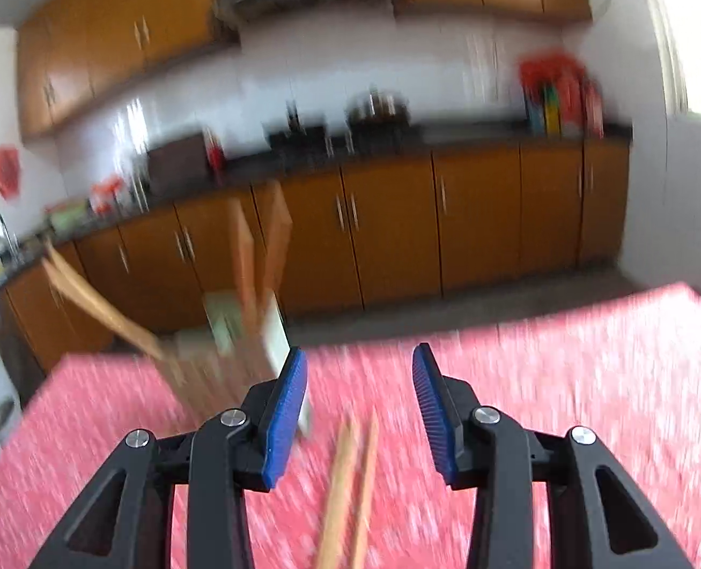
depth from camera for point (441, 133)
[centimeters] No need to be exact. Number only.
152

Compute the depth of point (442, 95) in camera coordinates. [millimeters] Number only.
1633

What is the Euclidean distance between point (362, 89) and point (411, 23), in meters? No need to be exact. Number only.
0.52

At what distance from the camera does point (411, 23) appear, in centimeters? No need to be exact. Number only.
143

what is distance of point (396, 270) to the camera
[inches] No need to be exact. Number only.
60

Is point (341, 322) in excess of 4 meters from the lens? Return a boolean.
False

